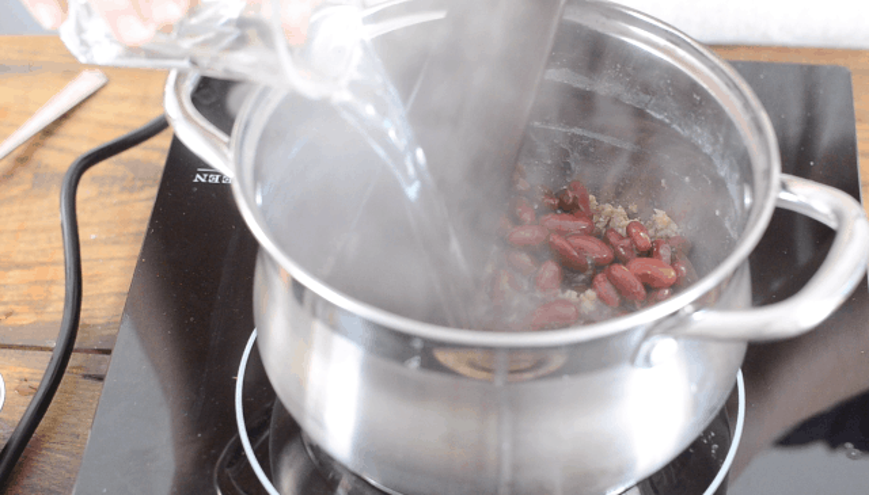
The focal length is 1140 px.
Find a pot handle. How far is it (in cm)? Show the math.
Position in the image: (194, 122)
Edges: (169, 73), (228, 176)
Apparent size = √((228 − 169)² + (176 − 73)²) = 119 px
Physical size ≈ 3.9 cm
Depth = focal length × physical size ÷ apparent size = 1140 × 3.9 ÷ 119 = 37.4 cm
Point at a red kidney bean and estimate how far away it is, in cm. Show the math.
Position in the image: (652, 271)
Edges: (627, 263), (675, 281)
Apparent size = √((675 − 627)² + (281 − 263)²) = 51 px
Physical size ≈ 2.0 cm
Depth = focal length × physical size ÷ apparent size = 1140 × 2.0 ÷ 51 = 44.7 cm
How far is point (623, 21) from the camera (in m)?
0.421
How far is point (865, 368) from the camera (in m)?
0.424
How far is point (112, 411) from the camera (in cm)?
41.6
